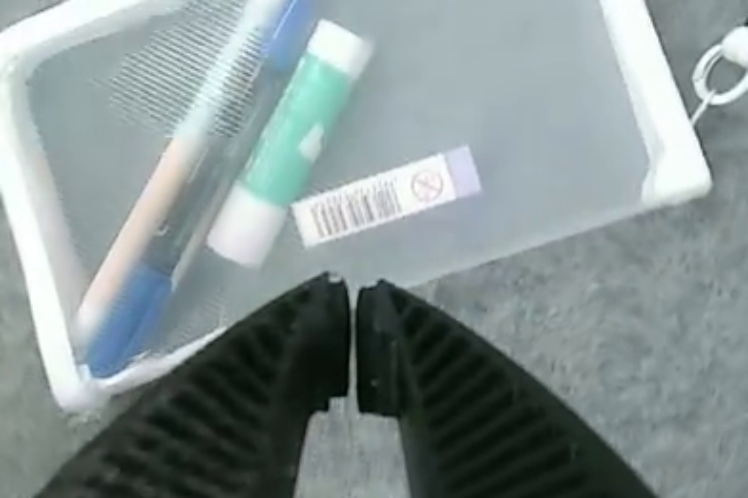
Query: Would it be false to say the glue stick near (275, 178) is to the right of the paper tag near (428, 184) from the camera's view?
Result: yes
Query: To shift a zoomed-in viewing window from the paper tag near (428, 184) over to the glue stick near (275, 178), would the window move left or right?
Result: left
